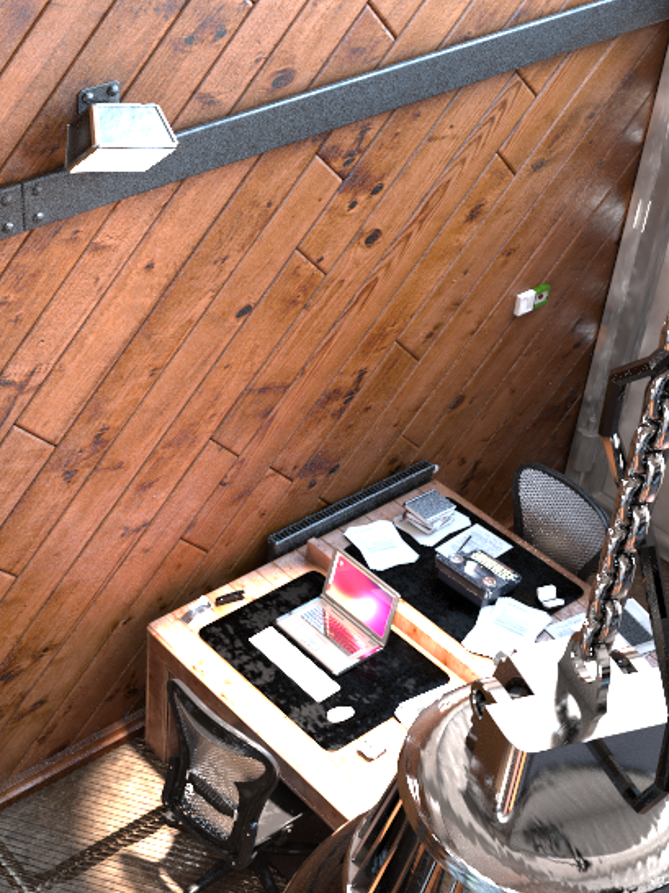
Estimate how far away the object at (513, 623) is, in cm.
615.0
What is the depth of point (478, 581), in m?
6.29
